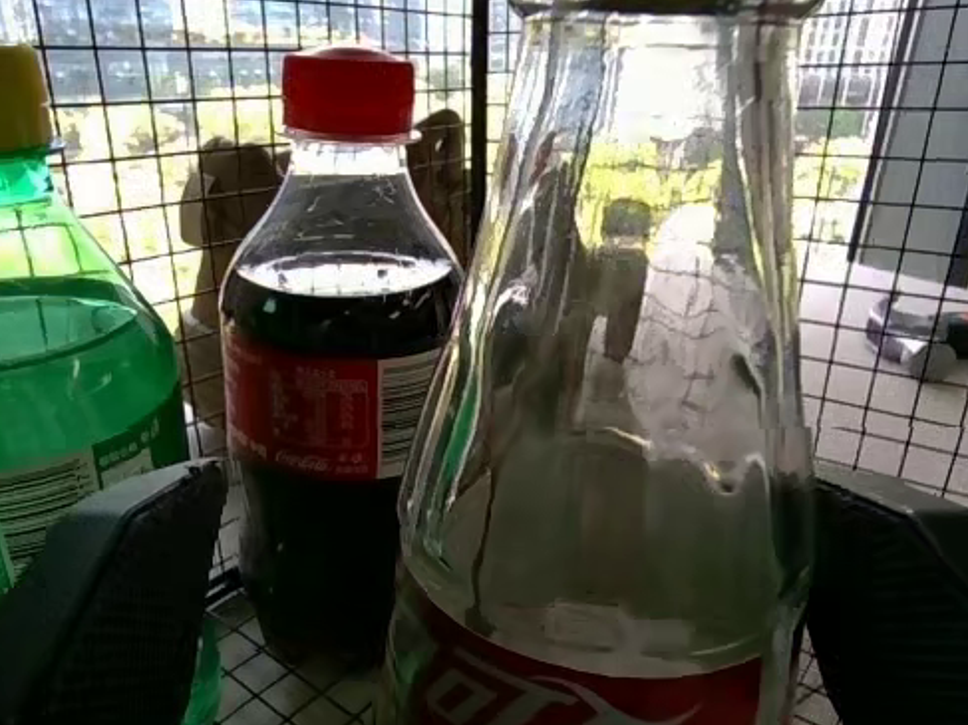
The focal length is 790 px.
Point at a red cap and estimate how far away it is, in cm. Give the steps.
Location: (344, 92)
Edges: (285, 93), (412, 93)
Size in pixels = 412 - 285 = 127 px
Physical size ~ 2.8 cm
Distance from the camera = focal length * physical size / size in pixels = 790 * 2.8 / 127 = 17.4 cm
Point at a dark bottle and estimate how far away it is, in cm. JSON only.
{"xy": [340, 289], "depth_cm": 17.9}
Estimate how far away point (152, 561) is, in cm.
7.5
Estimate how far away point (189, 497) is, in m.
0.087
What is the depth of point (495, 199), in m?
0.094
